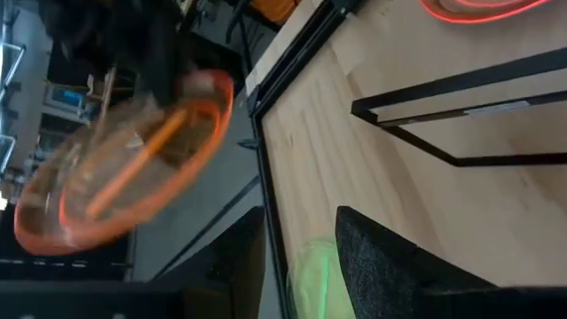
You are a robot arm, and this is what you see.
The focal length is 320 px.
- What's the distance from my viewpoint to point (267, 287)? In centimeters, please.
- Depth: 58.5 cm.
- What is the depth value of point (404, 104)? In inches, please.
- Its depth is about 10.6 in.
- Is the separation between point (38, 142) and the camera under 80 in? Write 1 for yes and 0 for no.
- 0
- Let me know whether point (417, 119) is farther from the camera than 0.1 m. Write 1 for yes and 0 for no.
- 1
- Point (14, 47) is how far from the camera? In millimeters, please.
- 4481 mm, roughly.
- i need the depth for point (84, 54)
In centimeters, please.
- Somewhere near 29.7 cm.
